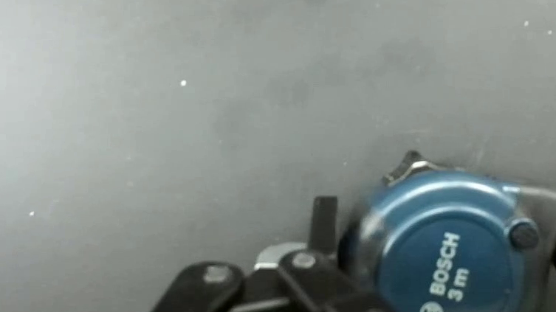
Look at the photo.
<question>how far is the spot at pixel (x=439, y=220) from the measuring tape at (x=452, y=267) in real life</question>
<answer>approx. 1.3 centimeters</answer>
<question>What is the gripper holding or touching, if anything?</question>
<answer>Possibly the blue tape measure; contact is unclear</answer>
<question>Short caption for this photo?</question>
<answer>Blue tape measure beside a gripper</answer>
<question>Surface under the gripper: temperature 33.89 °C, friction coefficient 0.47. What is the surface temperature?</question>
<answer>33.89 °C</answer>
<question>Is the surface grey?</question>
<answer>Yes, the surface is grey.</answer>
